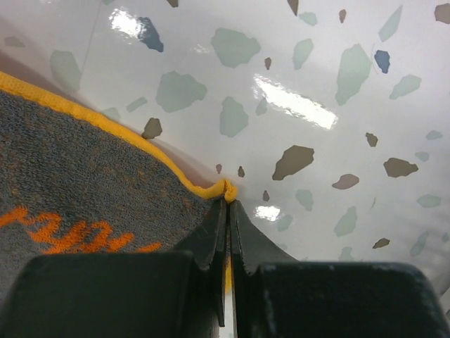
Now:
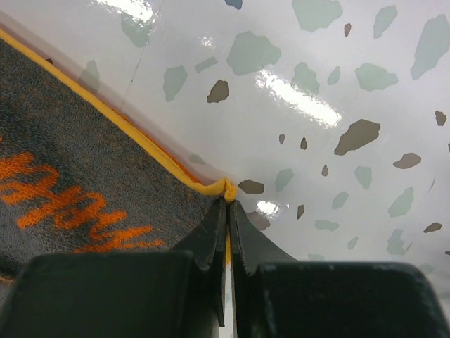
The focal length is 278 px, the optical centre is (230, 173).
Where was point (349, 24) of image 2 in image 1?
[268, 58]
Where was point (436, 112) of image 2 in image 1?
[367, 134]
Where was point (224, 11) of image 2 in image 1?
[147, 54]
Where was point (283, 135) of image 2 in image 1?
[219, 165]
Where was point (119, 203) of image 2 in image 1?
moved
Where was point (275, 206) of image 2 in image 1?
hidden
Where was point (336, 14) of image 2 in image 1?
[255, 50]
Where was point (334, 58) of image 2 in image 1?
[259, 90]
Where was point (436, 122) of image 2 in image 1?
[368, 144]
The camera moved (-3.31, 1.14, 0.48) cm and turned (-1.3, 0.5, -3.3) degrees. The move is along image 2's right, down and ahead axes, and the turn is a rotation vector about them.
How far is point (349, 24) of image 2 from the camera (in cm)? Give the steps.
Match in image 1: (268, 58)
Lens distortion: small
Without the rotation = (268, 58) rotated by (1.3, -0.5, 3.3) degrees = (273, 53)
Parallax in x = 273 - 349 = -76 px
Pixels from centre = 273 - 230 = 43 px
Depth = (focal length * move right - pixels from centre * move ahead) / parallax = (278 * (-3.31) - 43 * 0.48) / (-76) = (-920.18 - 20.64) / (-76) = -940.82 / (-76) = 12.4 cm
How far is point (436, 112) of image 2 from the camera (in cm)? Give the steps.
Match in image 1: (367, 134)
Lens distortion: small
Without the rotation = (367, 134) rotated by (1.3, -0.5, 3.3) degrees = (367, 136)
Parallax in x = 367 - 436 = -69 px
Pixels from centre = 367 - 230 = 137 px
Depth = (focal length * move right - pixels from centre * move ahead) / parallax = (278 * (-3.31) - 137 * 0.48) / (-69) = (-920.18 - 65.76) / (-69) = -985.94 / (-69) = 14.3 cm
